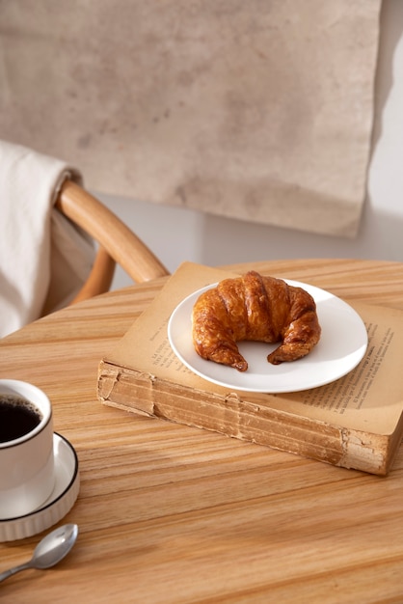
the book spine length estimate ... 25.0 cm
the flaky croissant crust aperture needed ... 10.8 cm
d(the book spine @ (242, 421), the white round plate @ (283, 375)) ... 5.2 cm
